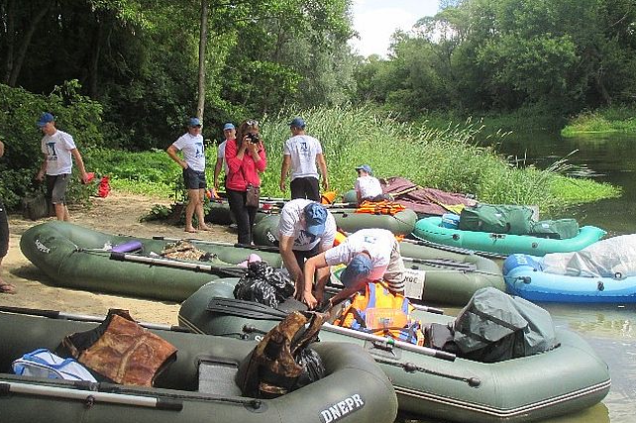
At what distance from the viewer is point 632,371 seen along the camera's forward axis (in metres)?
5.50

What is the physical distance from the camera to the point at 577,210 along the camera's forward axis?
12586mm

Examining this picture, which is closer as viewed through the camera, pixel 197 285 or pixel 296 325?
pixel 296 325

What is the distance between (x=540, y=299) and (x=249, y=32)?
23.6 feet

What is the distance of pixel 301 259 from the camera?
5375 millimetres

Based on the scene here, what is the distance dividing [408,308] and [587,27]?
38763mm

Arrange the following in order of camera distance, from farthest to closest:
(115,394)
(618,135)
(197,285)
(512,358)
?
(618,135)
(197,285)
(512,358)
(115,394)

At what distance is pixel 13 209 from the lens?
895 centimetres

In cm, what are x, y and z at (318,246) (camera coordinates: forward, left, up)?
(533, 0, -26)

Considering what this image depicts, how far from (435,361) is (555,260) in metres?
3.60

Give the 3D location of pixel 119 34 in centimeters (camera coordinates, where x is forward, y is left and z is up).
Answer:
(1795, 504, 450)

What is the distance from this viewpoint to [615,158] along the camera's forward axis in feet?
71.4

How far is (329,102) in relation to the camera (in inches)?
909

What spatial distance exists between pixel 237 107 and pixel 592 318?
45.2 ft

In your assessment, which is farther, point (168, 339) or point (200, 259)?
point (200, 259)

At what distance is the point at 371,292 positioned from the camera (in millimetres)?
4808

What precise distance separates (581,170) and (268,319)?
1571 cm

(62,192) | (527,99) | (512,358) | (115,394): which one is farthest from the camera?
(527,99)

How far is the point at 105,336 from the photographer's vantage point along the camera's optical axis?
3.68m

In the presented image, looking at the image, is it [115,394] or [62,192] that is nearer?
[115,394]

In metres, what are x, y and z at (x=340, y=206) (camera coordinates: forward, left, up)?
(9.63, -0.30, 0.07)

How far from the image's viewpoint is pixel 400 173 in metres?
12.5

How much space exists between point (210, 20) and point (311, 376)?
945cm
